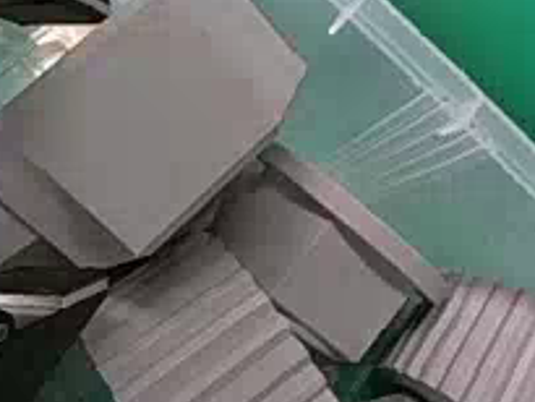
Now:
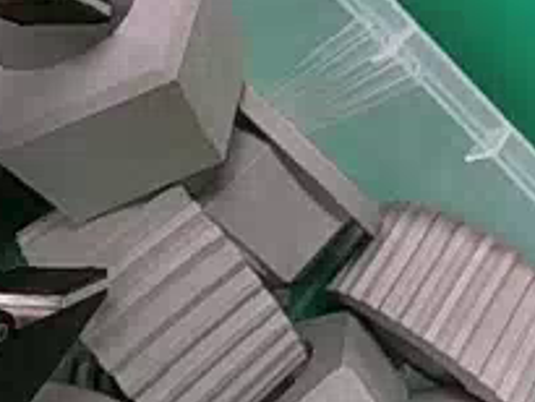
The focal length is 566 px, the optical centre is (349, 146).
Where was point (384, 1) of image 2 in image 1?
[453, 74]
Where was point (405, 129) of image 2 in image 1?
[471, 201]
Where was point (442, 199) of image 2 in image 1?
[508, 273]
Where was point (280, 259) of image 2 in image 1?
[343, 337]
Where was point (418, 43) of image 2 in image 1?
[489, 115]
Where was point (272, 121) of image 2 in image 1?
[333, 195]
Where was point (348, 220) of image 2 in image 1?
[411, 297]
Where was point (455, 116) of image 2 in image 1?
[528, 188]
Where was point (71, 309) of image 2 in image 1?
on the gripper
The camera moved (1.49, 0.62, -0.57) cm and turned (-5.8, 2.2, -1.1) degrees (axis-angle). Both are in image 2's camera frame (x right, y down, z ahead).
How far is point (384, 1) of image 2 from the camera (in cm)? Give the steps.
In image 1: (453, 74)
Lens distortion: small
With the camera's turn undone = (453, 74) rotated by (5.8, -2.2, 1.1) degrees = (434, 17)
Parallax in x = 434 - 384 = 50 px
Pixels from centre = 434 - 349 = 85 px
Depth = (focal length · move right - pixels from centre · move ahead) / parallax = (566 · 1.49 - 85 · (-0.57)) / 50 = (843.34 - (-48.45)) / 50 = 891.79 / 50 = 17.8 cm
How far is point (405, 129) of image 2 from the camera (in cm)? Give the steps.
In image 1: (471, 201)
Lens distortion: small
With the camera's turn undone = (471, 201) rotated by (5.8, -2.2, 1.1) degrees = (447, 145)
Parallax in x = 447 - 405 = 42 px
Pixels from centre = 447 - 349 = 98 px
Depth = (focal length · move right - pixels from centre · move ahead) / parallax = (566 · 1.49 - 98 · (-0.57)) / 42 = (843.34 - (-55.86)) / 42 = 899.2 / 42 = 21.4 cm
